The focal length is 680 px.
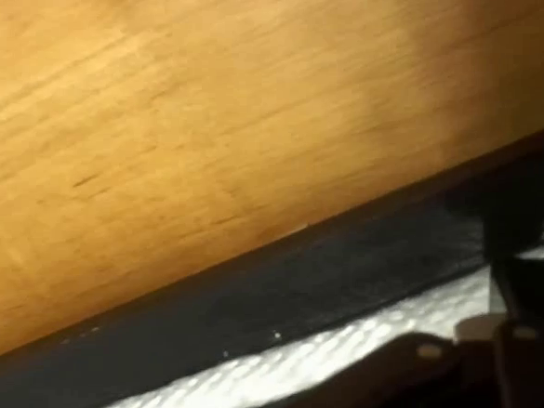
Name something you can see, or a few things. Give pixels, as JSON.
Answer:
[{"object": "rope", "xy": [252, 379]}]

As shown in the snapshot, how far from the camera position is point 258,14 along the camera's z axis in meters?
0.229

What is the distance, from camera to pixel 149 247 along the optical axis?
0.920 ft

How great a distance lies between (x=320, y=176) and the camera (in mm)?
247

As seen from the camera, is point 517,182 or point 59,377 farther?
point 59,377

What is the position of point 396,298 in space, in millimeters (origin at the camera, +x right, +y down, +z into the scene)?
(36, 27, 193)

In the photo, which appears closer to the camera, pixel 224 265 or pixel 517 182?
pixel 517 182

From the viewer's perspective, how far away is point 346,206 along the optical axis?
250mm

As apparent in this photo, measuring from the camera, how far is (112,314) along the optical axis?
231 millimetres

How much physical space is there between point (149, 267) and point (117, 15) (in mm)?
97

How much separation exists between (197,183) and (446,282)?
111 mm

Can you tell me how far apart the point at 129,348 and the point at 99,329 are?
0.036 feet

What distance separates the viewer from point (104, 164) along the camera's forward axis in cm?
26.9

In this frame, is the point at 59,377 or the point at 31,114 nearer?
the point at 59,377

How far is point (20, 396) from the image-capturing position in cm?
24.7

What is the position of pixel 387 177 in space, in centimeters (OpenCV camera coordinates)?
(4.1, -0.9, 24.1)

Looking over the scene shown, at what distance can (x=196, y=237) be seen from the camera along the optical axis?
0.894ft

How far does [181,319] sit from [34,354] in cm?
5.6
